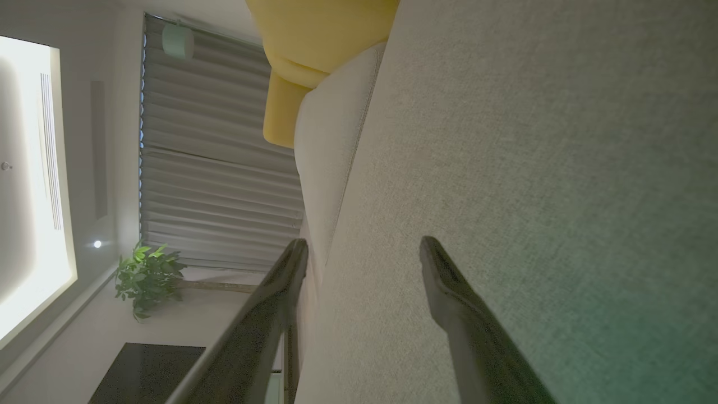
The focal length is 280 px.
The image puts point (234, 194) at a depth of 3.7 m.
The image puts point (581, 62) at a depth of 0.1 m.
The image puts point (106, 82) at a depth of 2.8 m.
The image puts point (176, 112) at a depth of 3.2 m.
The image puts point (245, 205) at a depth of 3.8 m.
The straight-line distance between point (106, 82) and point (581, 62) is 4.1 m.
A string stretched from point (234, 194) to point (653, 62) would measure 4.0 m.
